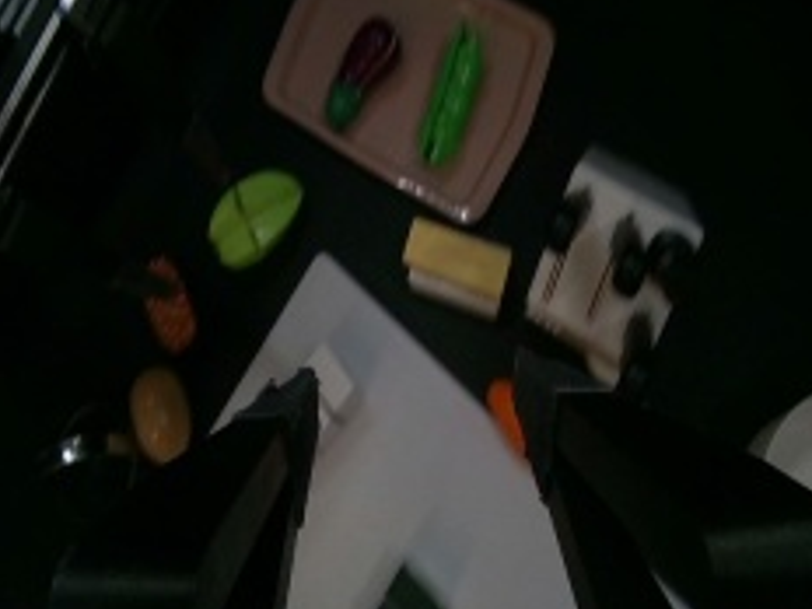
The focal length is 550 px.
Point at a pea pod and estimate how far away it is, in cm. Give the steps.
Pixel: (456, 89)
Edges: (436, 89), (473, 101)
Span in the image = √((473 − 436)² + (101 − 89)²) = 39 px
Real span ≈ 3.0 cm
Distance from the camera = focal length × real span / span in the image = 550 × 3.0 / 39 = 42.3 cm
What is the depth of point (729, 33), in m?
0.433
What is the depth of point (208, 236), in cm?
48.9
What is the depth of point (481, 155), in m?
0.447
